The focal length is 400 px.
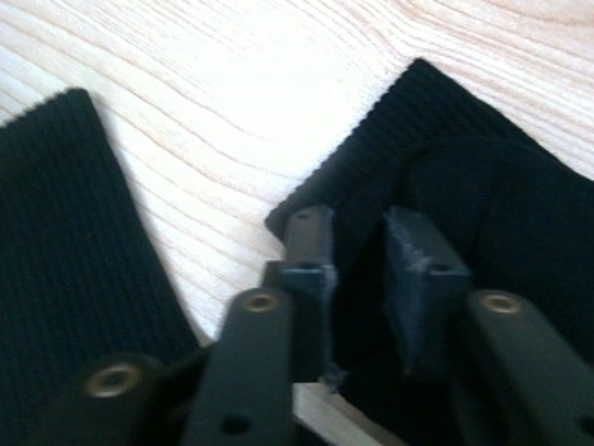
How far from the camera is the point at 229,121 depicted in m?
0.133

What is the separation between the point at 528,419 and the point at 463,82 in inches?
4.30

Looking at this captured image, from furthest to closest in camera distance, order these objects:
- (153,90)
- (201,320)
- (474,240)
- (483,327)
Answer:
(153,90)
(201,320)
(474,240)
(483,327)

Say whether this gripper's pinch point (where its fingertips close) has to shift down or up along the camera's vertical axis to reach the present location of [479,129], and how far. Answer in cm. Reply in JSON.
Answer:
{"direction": "up", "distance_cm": 3.0}

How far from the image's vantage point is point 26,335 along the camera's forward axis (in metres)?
0.100

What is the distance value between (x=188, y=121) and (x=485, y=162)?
3.64 inches

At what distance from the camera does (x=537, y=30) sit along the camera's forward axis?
12.9cm

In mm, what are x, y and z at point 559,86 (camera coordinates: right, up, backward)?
(83, 43, -123)

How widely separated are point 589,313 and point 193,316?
100 mm

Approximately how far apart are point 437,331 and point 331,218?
0.036 metres

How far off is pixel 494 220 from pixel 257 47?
97mm

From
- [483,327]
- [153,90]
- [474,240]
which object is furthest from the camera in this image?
[153,90]

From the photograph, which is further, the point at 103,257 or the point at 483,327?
the point at 103,257

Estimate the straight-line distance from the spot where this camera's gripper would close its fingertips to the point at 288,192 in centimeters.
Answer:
2.6

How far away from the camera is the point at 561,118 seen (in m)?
0.120

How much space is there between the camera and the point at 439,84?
11.7cm

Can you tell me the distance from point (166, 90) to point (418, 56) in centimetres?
8.6

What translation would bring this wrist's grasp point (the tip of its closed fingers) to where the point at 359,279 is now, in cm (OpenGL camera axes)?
(0.0, -0.7, 1.7)

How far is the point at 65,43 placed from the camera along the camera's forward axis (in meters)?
0.150

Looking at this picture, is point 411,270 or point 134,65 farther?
point 134,65

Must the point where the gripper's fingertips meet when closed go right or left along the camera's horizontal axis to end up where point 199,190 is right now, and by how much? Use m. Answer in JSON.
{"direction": "left", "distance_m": 0.045}

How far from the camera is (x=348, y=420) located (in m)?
0.090

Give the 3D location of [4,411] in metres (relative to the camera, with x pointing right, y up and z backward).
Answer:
(-0.067, -0.043, -0.096)

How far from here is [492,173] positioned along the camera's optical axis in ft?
0.314

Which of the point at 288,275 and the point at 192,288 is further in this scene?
the point at 192,288

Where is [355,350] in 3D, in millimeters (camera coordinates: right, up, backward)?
(13, -29, -91)

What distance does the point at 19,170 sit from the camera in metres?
0.133
